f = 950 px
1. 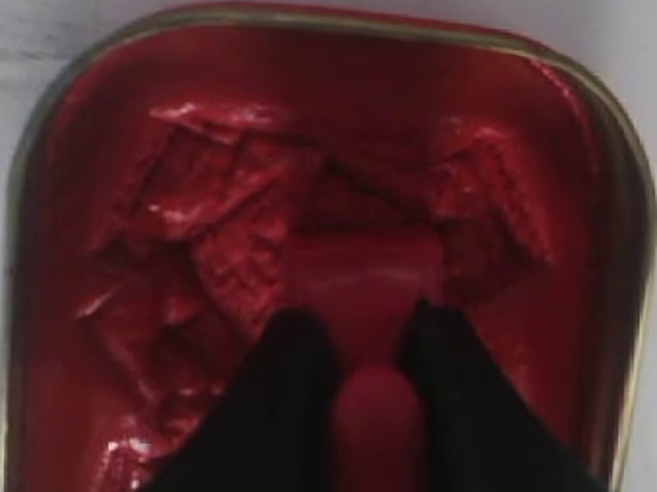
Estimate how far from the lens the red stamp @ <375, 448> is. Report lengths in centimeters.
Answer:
About 10.7 cm.
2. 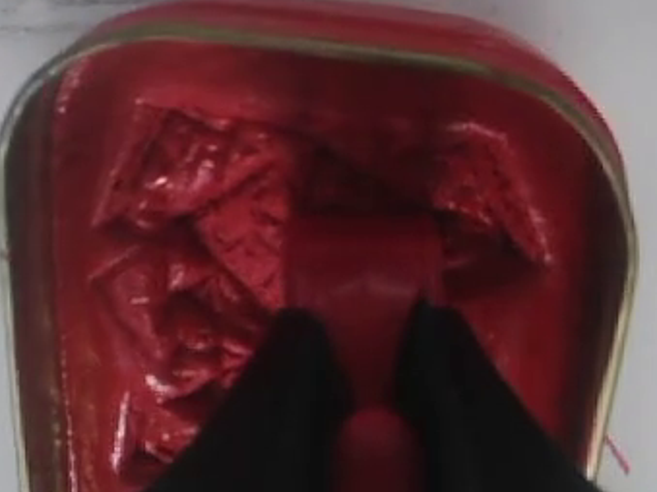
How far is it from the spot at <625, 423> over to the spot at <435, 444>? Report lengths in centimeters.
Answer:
About 10.0 cm.
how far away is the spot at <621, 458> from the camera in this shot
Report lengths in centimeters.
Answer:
About 18.3 cm.
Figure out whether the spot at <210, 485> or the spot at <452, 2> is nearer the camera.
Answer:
The spot at <210, 485>.
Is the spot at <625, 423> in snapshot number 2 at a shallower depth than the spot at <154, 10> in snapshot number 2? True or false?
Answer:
False.
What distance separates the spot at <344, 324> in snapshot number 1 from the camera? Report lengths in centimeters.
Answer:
About 11.8 cm.
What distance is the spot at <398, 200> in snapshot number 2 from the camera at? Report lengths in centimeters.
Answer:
About 13.1 cm.
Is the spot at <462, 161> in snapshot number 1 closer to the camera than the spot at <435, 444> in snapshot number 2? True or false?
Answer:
False.
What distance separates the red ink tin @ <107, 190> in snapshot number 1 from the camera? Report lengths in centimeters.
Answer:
About 13.1 cm.
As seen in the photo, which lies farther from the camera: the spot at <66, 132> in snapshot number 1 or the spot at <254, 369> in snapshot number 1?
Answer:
The spot at <66, 132> in snapshot number 1.
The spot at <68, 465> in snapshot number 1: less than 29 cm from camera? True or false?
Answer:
True.
